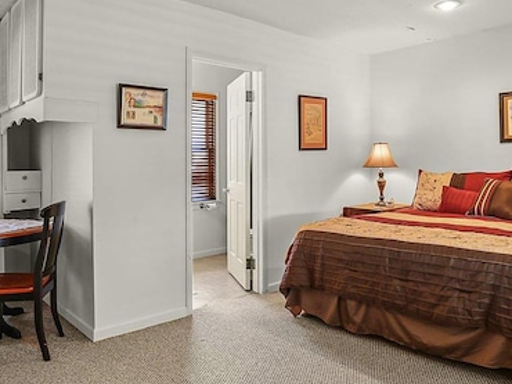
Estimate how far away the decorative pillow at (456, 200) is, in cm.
397.9
